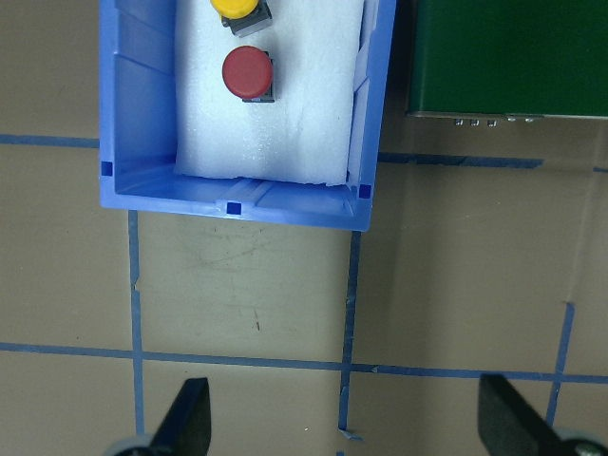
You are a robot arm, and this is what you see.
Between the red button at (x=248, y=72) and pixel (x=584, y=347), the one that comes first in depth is the red button at (x=248, y=72).
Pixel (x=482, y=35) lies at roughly 36 centimeters from the camera.
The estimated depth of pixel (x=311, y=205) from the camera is 35 centimeters.
